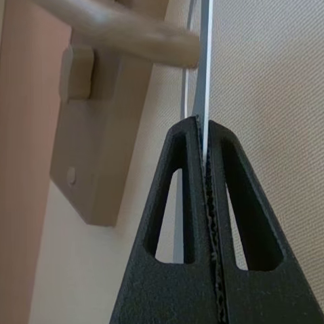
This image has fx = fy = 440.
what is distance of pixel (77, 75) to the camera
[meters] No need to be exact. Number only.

0.27

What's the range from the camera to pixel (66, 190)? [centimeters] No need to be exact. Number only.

31

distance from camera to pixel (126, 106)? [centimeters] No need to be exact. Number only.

25

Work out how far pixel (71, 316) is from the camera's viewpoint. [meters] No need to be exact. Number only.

0.36

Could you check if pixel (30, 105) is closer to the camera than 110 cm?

Yep

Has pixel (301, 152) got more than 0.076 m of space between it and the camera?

Yep

